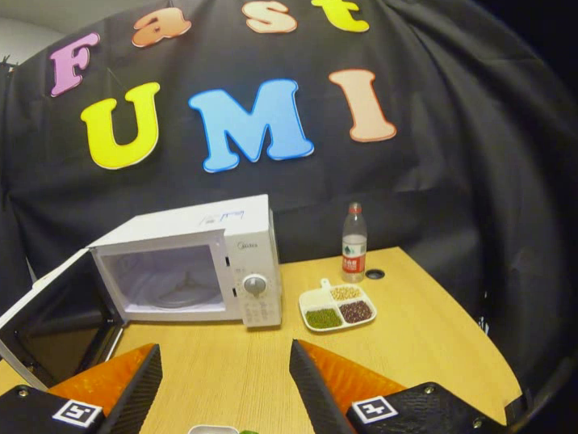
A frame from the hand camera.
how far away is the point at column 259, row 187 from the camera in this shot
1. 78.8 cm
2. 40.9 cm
1
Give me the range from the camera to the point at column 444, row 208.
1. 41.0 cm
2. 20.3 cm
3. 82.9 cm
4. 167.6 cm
3
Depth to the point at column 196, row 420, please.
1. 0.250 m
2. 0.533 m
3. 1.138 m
1
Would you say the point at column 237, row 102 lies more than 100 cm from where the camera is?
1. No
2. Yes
1
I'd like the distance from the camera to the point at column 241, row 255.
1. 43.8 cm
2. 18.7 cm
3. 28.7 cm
1
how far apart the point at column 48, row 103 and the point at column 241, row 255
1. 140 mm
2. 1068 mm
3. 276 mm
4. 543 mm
2
